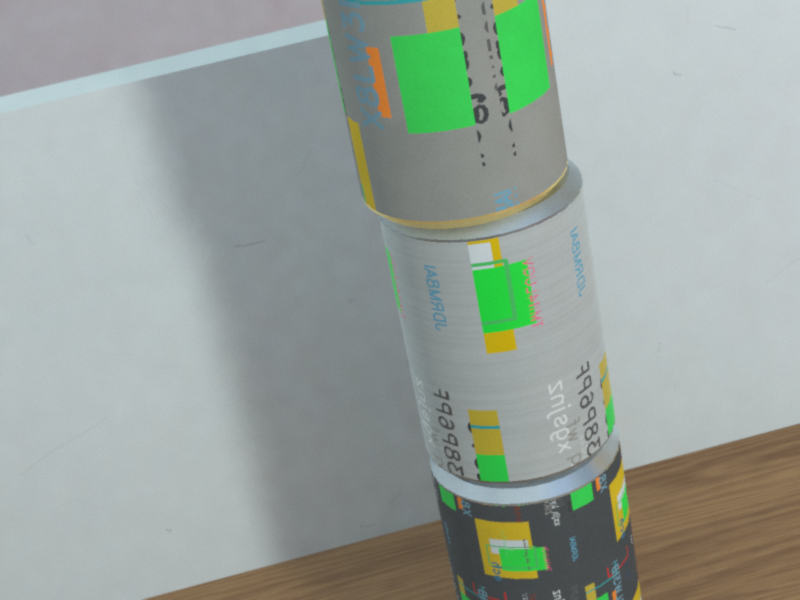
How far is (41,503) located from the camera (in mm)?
761

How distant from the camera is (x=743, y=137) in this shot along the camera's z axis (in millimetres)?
751

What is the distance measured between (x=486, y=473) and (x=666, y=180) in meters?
0.192

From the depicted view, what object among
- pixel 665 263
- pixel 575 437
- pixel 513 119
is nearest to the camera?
pixel 513 119

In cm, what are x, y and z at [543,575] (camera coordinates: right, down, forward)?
(5.4, 10.4, 64.3)

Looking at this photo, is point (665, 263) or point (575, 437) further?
point (665, 263)

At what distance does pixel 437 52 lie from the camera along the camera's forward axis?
543mm

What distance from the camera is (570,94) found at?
72.5cm

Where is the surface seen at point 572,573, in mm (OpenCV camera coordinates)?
(66, 104, 645)

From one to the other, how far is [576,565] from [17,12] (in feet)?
6.814

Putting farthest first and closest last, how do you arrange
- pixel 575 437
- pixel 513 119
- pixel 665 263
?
1. pixel 665 263
2. pixel 575 437
3. pixel 513 119

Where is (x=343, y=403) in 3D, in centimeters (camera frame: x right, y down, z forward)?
(-2.6, 4.7, 77.0)

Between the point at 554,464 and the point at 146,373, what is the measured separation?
0.683ft

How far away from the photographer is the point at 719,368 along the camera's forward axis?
802mm

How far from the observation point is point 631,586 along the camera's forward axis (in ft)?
2.202

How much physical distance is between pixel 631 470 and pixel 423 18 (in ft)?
1.125

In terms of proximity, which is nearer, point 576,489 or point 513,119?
point 513,119

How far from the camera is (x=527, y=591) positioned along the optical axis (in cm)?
64.8

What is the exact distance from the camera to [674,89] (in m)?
0.734

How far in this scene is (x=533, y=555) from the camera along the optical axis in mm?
639

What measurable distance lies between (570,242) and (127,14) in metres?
2.129

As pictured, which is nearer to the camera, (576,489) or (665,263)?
(576,489)

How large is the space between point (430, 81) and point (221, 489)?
0.292 metres
